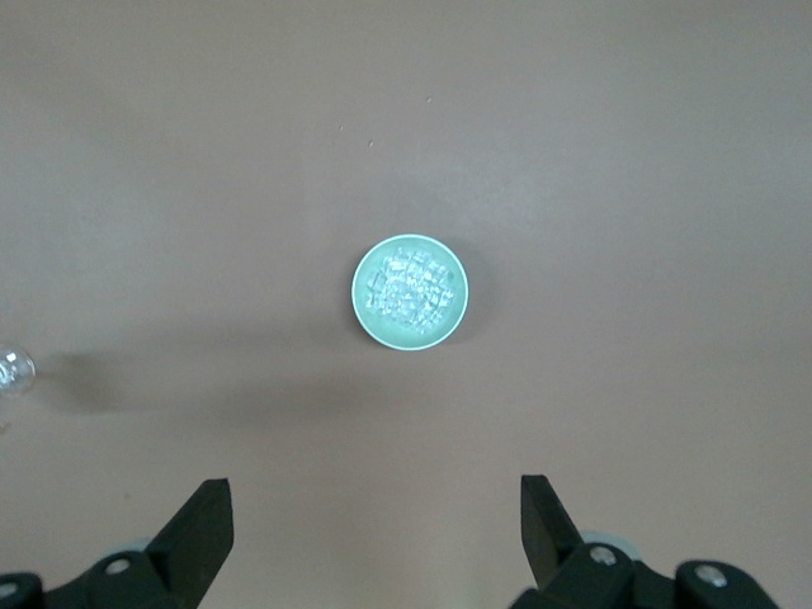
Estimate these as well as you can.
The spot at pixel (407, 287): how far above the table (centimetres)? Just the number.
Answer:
2.1
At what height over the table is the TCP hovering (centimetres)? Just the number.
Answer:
46.3
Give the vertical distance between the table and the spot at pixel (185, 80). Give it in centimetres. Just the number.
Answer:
0.0
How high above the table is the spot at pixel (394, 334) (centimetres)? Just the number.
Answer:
2.8
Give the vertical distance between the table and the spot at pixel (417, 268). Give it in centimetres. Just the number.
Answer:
2.2
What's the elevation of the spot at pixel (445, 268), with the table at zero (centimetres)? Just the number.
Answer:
2.3
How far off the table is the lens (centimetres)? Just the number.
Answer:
61.8
